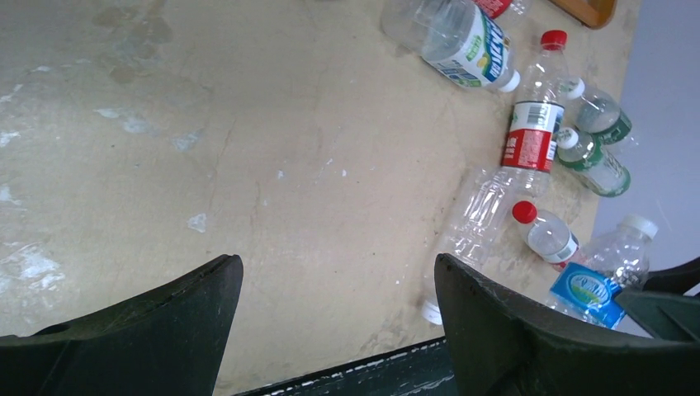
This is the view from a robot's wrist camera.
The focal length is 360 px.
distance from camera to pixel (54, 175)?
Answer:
Approx. 0.248 meters.
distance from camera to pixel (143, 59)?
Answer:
Approx. 0.264 meters.
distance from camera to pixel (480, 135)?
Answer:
Approx. 0.488 meters.
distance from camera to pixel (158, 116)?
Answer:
Approx. 0.276 meters.
